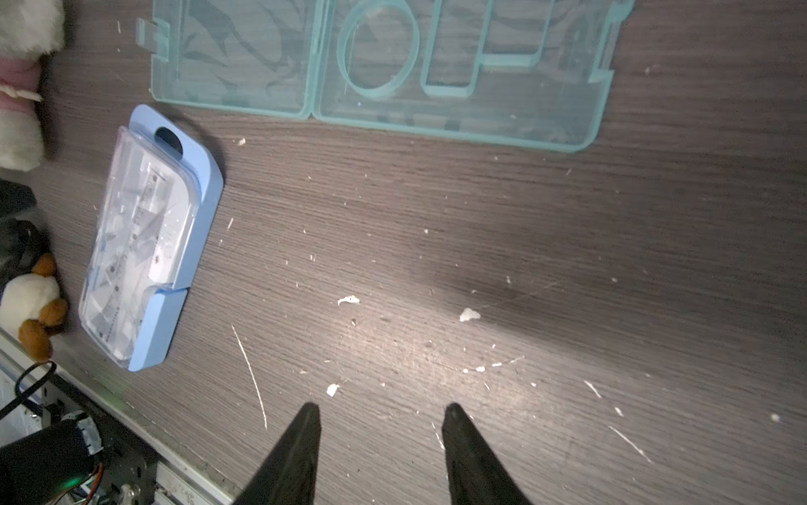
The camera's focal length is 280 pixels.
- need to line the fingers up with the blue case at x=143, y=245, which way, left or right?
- left
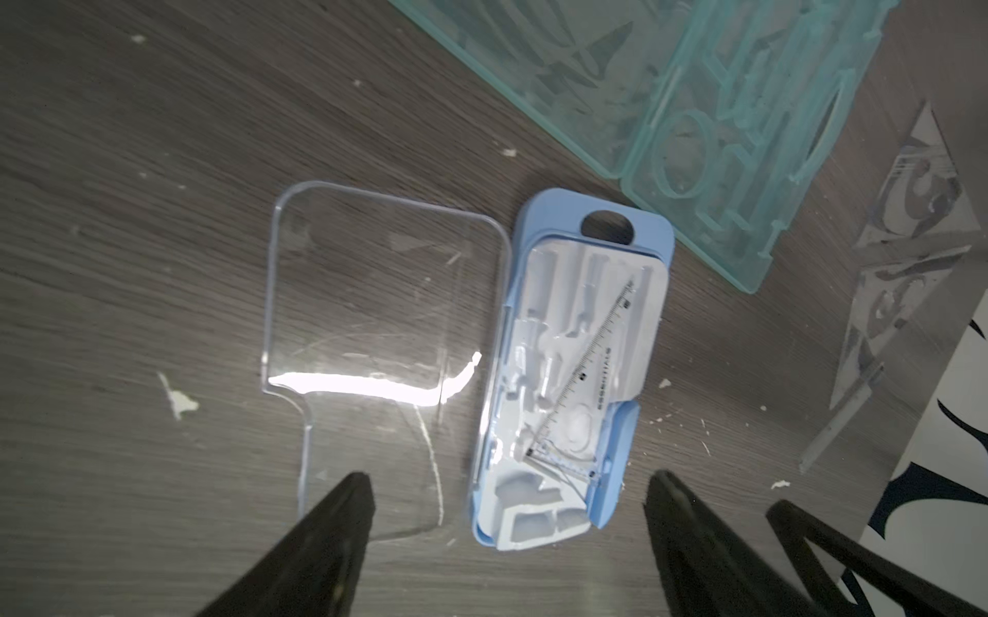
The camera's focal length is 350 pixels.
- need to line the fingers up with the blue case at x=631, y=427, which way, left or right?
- right
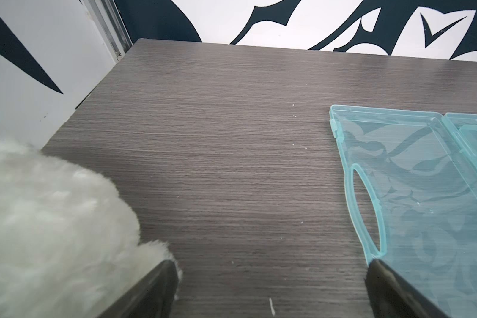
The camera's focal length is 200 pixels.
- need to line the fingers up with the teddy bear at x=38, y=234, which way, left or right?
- left
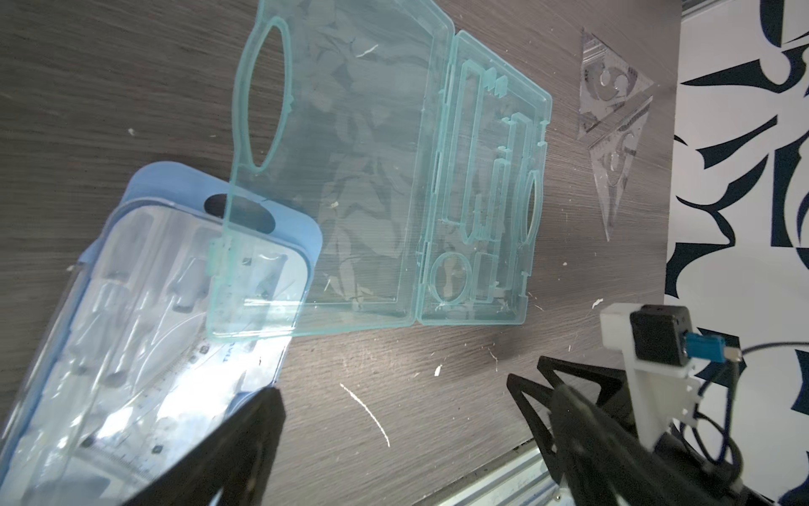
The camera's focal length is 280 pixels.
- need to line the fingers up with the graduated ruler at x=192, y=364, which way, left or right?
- left
